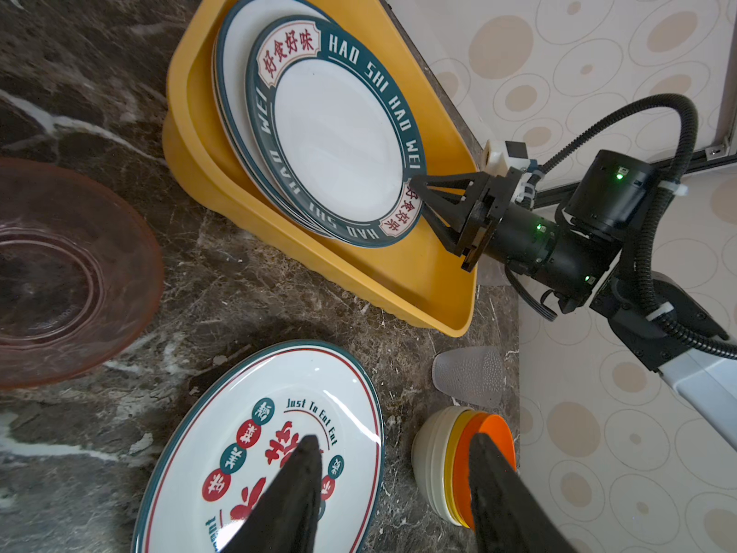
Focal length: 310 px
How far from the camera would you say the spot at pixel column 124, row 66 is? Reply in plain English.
Around 211 millimeters.
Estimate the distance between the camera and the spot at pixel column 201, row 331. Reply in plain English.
The spot at pixel column 201, row 331 sits about 228 millimeters away.
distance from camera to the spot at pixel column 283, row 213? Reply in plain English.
It's about 250 millimeters away.
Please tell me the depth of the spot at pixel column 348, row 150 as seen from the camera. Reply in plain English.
It's 303 millimeters away.
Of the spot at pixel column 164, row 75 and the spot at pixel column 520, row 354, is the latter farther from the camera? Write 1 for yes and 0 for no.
1
